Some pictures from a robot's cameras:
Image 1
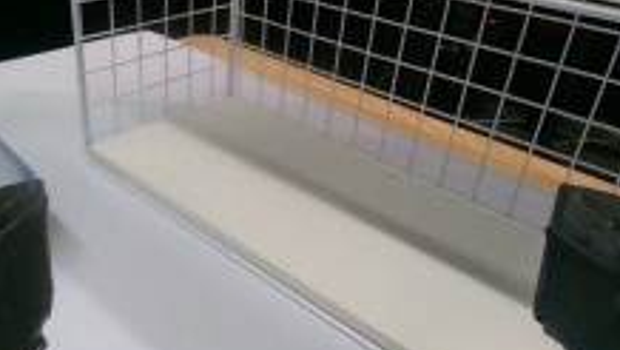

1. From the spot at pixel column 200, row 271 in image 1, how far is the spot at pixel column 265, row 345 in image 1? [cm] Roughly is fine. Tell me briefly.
Around 7 cm.
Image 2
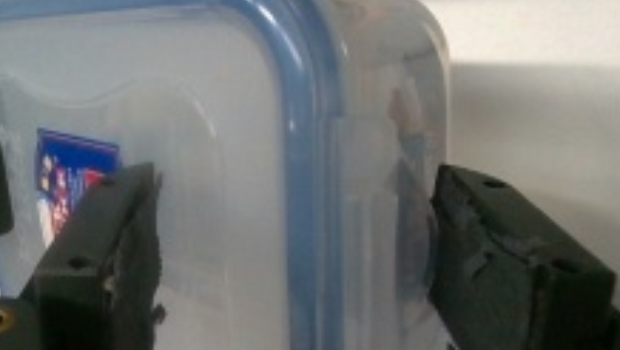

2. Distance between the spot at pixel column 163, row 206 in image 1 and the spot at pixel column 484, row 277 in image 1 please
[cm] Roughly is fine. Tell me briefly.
Somewhere around 21 cm.
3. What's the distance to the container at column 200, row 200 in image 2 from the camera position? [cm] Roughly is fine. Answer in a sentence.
Its depth is about 9 cm.
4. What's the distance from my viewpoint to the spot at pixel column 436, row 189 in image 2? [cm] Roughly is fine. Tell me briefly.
Looks like 10 cm.
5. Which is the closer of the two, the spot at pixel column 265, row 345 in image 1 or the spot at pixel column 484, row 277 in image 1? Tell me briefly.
The spot at pixel column 265, row 345 in image 1.
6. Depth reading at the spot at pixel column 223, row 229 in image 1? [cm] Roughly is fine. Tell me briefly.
38 cm, roughly.
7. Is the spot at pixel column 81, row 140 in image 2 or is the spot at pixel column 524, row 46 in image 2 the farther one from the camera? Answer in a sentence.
My answer is the spot at pixel column 524, row 46 in image 2.
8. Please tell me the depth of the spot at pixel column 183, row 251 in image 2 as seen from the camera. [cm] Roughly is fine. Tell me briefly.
9 cm, roughly.
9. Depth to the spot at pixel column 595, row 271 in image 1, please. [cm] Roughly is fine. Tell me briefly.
8 cm, roughly.
